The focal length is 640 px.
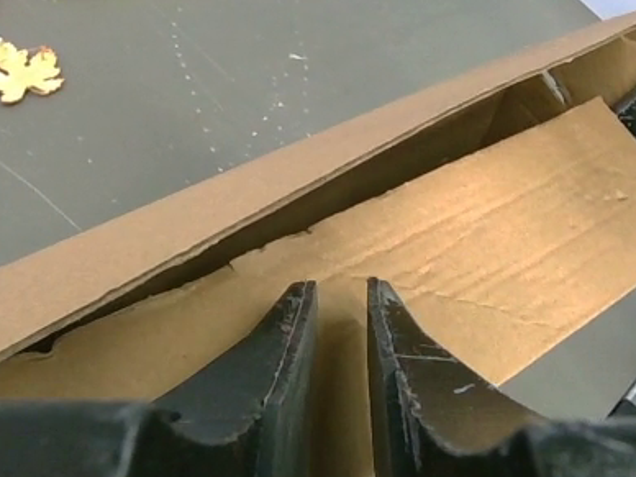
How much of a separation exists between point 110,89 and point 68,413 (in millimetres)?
388

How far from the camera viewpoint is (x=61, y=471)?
3.3 cm

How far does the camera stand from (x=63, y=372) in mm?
138

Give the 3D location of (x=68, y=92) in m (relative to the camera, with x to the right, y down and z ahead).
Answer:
(-0.149, -0.087, 0.381)

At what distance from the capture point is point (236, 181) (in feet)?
0.528

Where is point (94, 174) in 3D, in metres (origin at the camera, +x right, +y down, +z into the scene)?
(-0.125, -0.036, 0.359)

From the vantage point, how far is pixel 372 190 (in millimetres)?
192

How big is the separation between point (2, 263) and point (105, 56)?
0.153m

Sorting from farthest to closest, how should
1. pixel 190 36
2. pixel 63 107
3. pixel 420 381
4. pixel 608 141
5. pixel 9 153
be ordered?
pixel 190 36, pixel 63 107, pixel 9 153, pixel 608 141, pixel 420 381

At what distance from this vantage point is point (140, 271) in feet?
0.403

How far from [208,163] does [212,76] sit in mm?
70

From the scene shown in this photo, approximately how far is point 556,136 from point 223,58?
0.280 metres

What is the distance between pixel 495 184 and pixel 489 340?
0.166 ft

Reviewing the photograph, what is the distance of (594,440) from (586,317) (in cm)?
15.9

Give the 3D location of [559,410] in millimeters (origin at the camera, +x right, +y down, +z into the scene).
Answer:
(142, 101, 374)

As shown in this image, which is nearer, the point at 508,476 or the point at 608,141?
the point at 508,476

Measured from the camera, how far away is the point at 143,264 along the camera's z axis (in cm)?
12.5

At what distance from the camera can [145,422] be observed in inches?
1.44

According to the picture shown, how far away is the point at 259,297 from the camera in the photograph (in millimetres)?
155

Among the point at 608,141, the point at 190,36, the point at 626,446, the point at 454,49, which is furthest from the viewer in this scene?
the point at 454,49

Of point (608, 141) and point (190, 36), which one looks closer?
point (608, 141)

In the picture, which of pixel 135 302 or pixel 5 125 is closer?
pixel 135 302

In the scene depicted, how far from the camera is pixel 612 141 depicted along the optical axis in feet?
0.700
